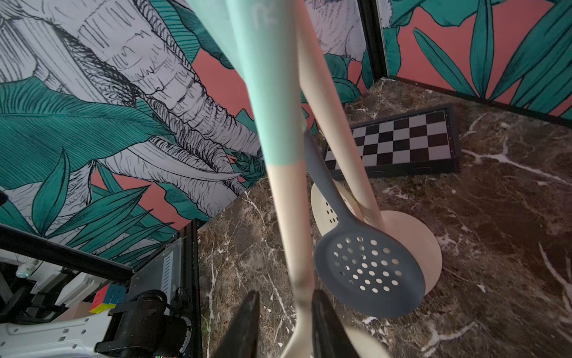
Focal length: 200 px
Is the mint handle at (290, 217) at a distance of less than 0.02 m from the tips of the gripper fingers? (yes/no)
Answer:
No
